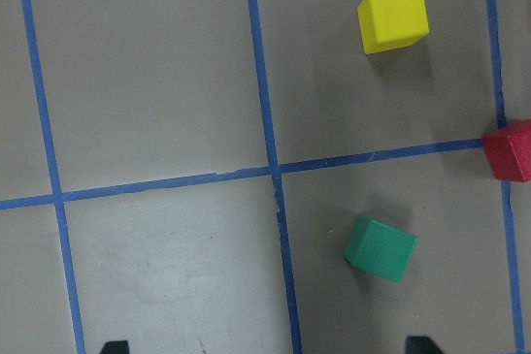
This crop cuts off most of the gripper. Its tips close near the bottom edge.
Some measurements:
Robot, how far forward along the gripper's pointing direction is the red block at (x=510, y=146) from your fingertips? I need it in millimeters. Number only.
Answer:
278
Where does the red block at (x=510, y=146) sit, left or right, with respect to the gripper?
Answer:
right
